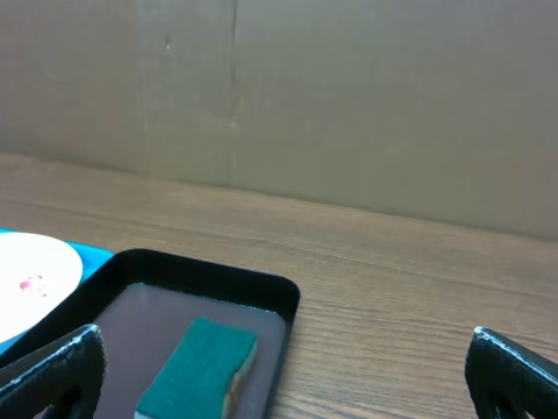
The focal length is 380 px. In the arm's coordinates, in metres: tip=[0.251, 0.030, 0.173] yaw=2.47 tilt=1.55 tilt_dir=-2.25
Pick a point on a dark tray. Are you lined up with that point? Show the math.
Dark tray: at (206, 281)
Where the gripper would land if lowered vertically: below the picture
Error right in the picture ≈ -0.062 m
Error up in the picture ≈ 0.238 m
Picture right, in the arm's axes = (cos(yaw), sin(yaw)) = (cos(2.47), sin(2.47)) = (-0.783, 0.622)
Picture up, in the arm's axes = (-sin(yaw), cos(yaw)) = (-0.622, -0.783)
Move = error right × picture right + error up × picture up = -0.062 × (-0.783, 0.622) + 0.238 × (-0.622, -0.783) = (-0.099, -0.225) m
Goal = tip + move = (0.251, 0.030) + (-0.099, -0.225) = (0.152, -0.195) m
Length of the move = √((-0.099)² + (-0.225)²) = 0.246 m
Lined up (within 0.02 m)? 0.246 ≥ 0.02, so no
